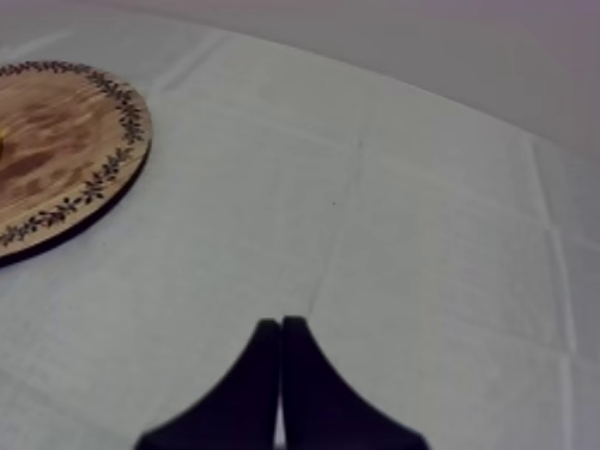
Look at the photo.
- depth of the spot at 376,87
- 571mm.
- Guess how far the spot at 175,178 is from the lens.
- 380mm.
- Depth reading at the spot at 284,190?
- 399mm.
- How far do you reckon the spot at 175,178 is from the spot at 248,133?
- 99mm.
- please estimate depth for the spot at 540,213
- 467mm.
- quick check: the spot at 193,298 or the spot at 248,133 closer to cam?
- The spot at 193,298.
